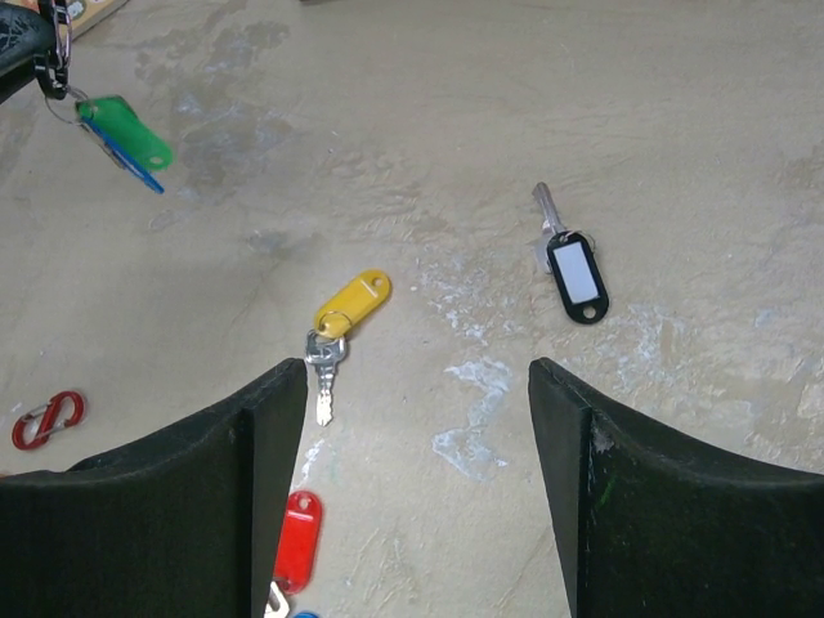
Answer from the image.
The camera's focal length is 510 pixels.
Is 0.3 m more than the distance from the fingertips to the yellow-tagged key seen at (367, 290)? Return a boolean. true
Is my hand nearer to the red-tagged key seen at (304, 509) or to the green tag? the red-tagged key
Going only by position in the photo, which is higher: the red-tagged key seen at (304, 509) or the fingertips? the fingertips
